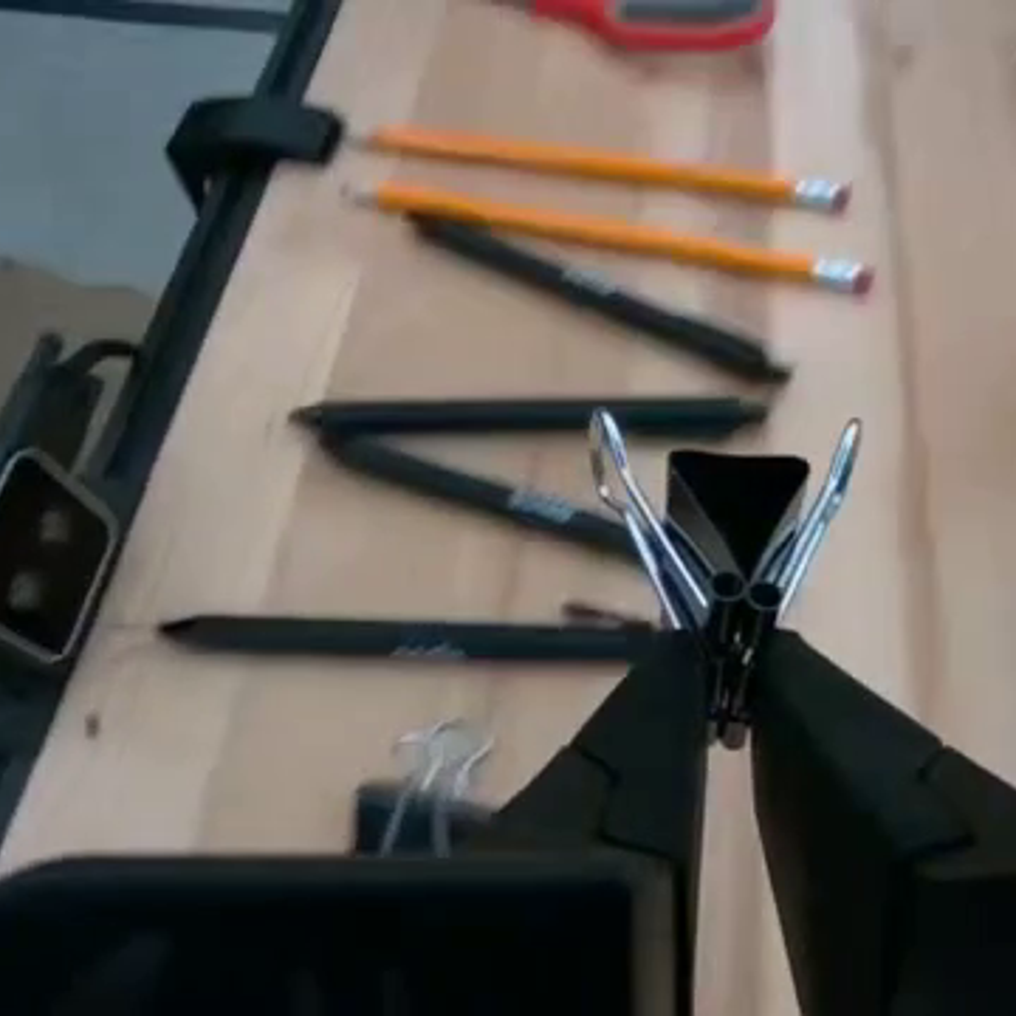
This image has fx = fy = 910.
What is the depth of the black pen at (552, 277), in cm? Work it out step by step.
Physical size: about 14.3 cm
Endpoints: (412, 219), (790, 376)
Size in pixels = sqrt((790 - 412)^2 + (376 - 219)^2) = 409 px
Depth = focal length * physical size / size in pixels = 910 * 14.3 / 409 = 31.8 cm
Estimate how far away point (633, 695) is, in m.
0.085
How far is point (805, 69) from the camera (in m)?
0.367
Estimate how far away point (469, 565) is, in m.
0.258
